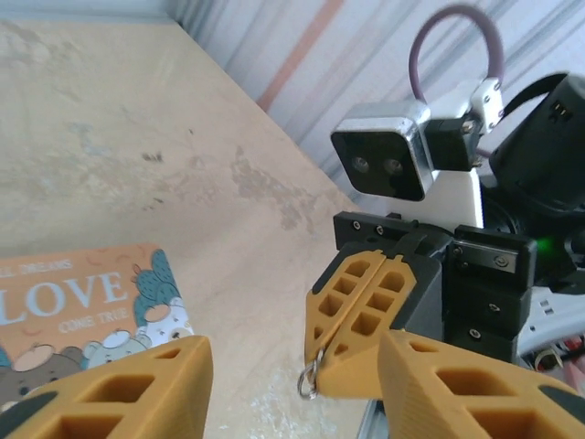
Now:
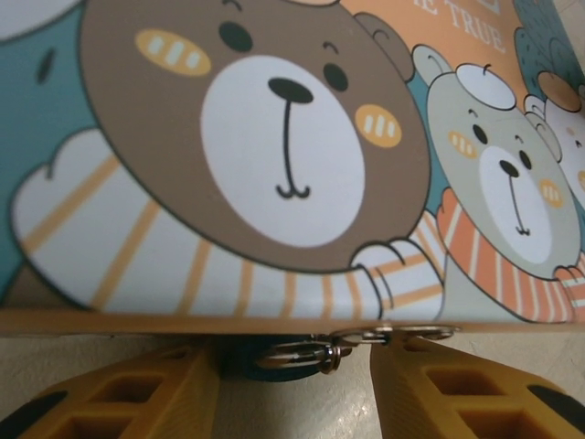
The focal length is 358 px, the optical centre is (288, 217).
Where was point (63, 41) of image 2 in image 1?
out of view
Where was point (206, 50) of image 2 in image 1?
out of view
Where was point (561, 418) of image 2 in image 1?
on the gripper
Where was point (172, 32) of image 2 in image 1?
out of view
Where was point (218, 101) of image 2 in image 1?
out of view
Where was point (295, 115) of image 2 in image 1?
out of view
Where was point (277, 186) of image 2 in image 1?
out of view
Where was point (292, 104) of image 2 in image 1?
out of view
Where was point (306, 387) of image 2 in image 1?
out of view
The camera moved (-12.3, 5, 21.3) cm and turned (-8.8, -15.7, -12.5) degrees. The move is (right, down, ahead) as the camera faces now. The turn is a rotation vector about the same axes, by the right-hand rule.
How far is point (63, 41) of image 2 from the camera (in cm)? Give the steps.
Match in image 1: out of view, so can't triangulate
Depth ≈ 3.7 cm
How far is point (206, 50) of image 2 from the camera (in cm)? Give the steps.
Match in image 1: out of view, so can't triangulate
Depth ≈ 4.5 cm
